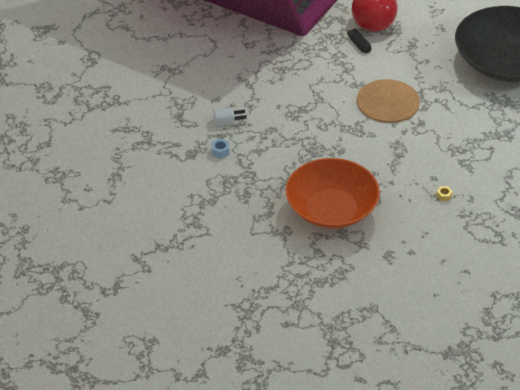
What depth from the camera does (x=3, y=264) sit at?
6.075 ft

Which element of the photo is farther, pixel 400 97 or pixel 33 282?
pixel 400 97

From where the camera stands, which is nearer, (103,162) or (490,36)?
(103,162)

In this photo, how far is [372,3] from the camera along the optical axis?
7.040ft

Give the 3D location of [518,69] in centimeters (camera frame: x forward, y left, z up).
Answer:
(212.0, -40.3, 19.5)

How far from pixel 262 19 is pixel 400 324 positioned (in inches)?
25.67

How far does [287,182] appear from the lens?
1.906 metres

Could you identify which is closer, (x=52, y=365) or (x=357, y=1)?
(x=52, y=365)

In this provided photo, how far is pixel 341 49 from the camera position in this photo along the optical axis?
2163 mm

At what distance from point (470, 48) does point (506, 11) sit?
3.61 inches

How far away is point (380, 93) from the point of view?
2084mm

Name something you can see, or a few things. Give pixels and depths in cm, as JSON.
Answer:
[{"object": "nut", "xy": [444, 190], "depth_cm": 193.6}]

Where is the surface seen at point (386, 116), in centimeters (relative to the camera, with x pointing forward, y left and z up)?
(204.7, -19.0, 11.8)

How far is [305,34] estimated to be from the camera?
7.168 ft

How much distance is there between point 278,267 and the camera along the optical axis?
1.844m

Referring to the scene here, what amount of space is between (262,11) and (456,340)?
0.685 meters

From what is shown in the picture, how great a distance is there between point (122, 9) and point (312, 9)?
1.026 ft

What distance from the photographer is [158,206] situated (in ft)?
6.316
